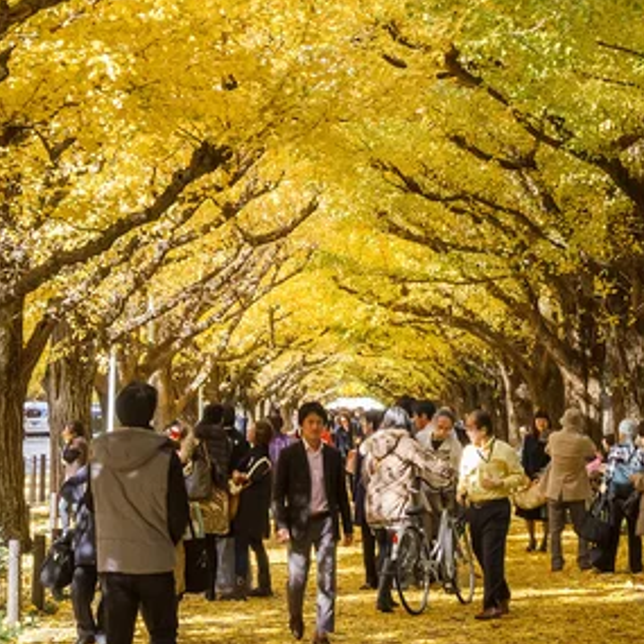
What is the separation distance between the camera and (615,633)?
1437 cm

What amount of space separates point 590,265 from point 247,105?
1183cm

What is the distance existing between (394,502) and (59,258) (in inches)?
145

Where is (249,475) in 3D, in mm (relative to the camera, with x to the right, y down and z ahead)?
(-726, 1537, 17982)

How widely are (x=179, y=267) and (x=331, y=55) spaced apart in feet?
49.1

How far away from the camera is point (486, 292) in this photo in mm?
34966

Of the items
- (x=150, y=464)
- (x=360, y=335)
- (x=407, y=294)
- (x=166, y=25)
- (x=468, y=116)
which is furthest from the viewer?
(x=360, y=335)

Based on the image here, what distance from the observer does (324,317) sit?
1820 inches

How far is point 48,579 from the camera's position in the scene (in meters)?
13.7

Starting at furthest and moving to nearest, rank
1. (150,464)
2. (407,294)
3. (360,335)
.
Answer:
(360,335), (407,294), (150,464)

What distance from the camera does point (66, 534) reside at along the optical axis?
13500 millimetres

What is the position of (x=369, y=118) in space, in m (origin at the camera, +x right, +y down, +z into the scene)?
(0.56, -2.40, 21.01)

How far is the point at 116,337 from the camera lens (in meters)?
25.3

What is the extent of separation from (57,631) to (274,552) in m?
10.8

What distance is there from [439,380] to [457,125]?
5665 cm

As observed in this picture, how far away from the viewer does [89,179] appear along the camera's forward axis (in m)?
16.9

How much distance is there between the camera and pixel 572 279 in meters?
29.1

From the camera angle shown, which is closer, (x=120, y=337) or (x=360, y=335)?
(x=120, y=337)

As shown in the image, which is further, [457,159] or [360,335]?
[360,335]

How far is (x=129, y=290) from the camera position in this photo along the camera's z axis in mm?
23571

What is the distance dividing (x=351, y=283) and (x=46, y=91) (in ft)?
75.7

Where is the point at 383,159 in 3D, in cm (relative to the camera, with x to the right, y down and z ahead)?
(88, -233, 2553)

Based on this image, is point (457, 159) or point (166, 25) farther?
point (457, 159)
